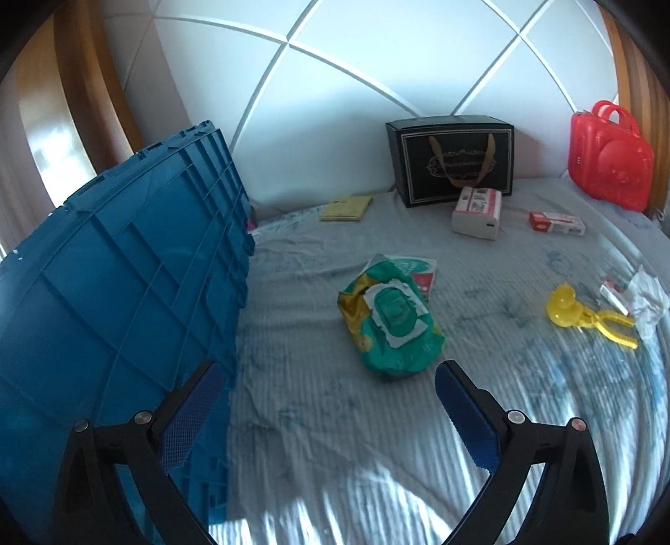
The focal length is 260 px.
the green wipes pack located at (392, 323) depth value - 0.307 m
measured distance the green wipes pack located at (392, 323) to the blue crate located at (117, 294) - 0.283 m
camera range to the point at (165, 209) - 0.198 m
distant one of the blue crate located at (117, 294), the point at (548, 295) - The point at (548, 295)
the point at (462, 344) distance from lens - 0.292 m
